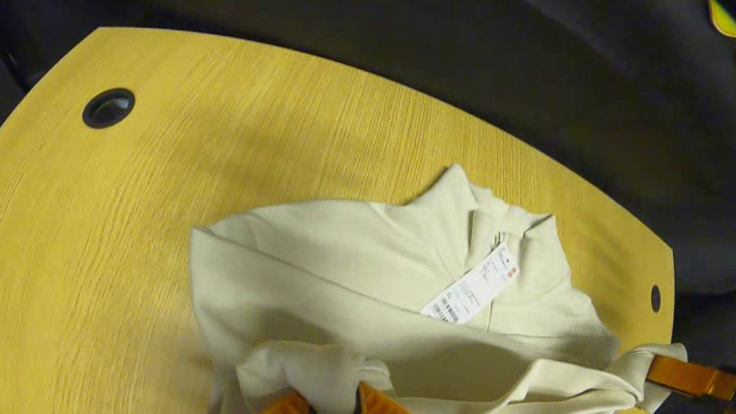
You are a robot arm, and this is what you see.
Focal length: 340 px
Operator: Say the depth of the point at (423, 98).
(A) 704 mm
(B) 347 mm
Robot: B
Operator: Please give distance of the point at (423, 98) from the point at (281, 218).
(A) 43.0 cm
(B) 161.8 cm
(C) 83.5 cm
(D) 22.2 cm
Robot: D
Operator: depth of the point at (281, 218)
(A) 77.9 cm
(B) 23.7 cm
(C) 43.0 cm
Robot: B
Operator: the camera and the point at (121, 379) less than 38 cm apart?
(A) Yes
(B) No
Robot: A
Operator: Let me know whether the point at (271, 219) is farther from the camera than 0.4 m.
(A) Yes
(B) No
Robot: B
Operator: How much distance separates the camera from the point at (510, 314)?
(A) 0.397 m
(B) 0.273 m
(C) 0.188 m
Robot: B
